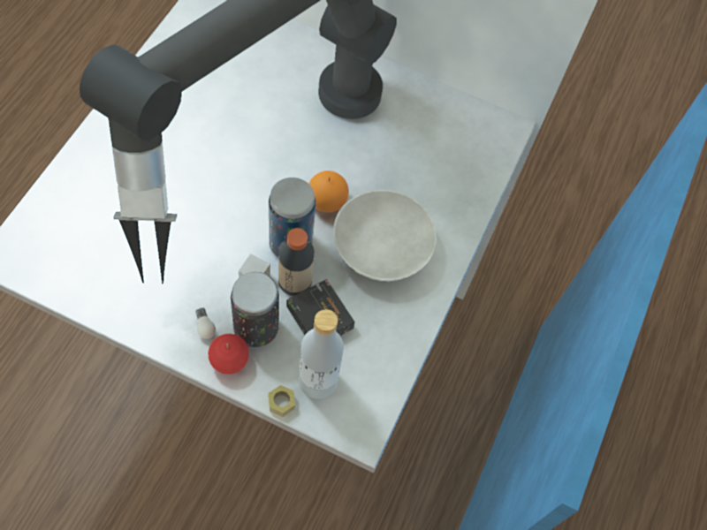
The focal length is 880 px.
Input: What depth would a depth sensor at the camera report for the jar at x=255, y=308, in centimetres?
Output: Around 127 centimetres.
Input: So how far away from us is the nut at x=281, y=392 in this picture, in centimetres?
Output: Estimated at 134 centimetres.
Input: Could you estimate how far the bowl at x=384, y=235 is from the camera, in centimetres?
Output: Roughly 149 centimetres from the viewpoint.
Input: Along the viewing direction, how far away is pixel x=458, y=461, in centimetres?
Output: Maybe 211 centimetres.
